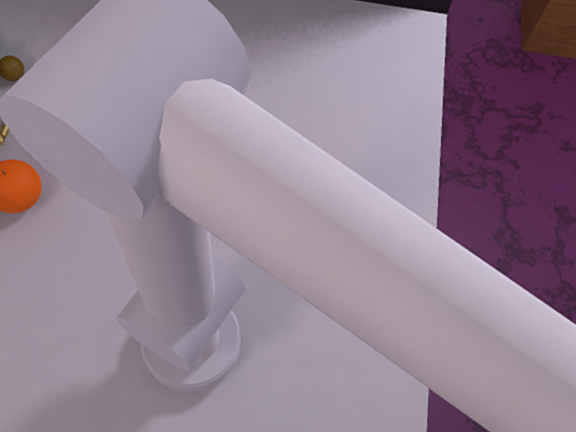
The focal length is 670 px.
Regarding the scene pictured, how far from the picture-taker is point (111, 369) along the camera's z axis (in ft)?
2.933

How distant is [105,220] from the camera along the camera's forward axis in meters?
0.988

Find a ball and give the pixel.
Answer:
(11, 68)

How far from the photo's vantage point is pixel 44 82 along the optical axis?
0.344m

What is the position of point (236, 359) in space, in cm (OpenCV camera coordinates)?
(-6.9, 19.1, 89.2)

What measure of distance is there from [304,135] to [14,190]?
442 mm

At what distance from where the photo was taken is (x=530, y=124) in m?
2.141

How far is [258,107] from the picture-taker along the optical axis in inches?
15.30

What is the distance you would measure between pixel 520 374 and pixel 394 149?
75.5 cm

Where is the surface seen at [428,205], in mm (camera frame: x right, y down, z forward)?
(218, -16, 1032)

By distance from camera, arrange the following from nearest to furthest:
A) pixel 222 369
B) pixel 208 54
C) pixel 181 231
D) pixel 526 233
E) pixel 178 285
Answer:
pixel 208 54, pixel 181 231, pixel 178 285, pixel 222 369, pixel 526 233

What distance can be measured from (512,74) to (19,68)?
1.670 meters

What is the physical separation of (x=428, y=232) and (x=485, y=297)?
0.151 feet

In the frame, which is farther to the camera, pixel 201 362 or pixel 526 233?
pixel 526 233

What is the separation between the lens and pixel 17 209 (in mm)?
948

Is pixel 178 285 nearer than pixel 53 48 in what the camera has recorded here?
No

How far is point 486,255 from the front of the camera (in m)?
1.929

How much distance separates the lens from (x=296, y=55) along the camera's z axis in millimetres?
1144
